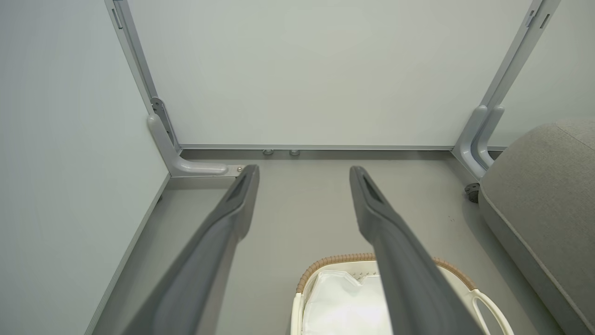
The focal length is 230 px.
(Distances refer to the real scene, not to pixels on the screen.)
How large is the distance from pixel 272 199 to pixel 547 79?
35.26 inches

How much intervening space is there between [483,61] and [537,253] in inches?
19.14

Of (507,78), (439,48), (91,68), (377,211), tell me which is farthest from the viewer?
(507,78)

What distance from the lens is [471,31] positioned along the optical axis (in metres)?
0.545

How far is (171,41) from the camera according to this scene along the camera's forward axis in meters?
0.521

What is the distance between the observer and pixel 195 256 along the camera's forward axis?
0.064m

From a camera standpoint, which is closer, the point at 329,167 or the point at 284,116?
the point at 284,116

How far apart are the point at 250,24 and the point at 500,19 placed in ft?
2.003

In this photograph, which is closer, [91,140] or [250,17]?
[91,140]

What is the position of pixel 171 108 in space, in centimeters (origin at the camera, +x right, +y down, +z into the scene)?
(-35.4, -14.4, 63.0)

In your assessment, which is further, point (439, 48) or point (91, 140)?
point (439, 48)

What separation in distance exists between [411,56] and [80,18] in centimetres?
67.5

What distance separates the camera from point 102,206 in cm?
37.9

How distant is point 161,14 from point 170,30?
0.111ft

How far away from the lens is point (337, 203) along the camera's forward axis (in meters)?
0.662

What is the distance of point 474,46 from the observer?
1.865 ft

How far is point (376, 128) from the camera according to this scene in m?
0.712

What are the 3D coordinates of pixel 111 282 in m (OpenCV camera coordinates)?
(-0.339, 0.224, 0.393)

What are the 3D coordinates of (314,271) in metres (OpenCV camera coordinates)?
(0.028, 0.183, 0.366)

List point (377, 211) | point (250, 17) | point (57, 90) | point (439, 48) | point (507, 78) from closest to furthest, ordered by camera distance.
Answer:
point (377, 211) → point (57, 90) → point (250, 17) → point (439, 48) → point (507, 78)

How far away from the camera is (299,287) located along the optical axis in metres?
0.340

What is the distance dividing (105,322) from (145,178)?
0.290 meters

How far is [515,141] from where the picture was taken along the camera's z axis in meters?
0.507
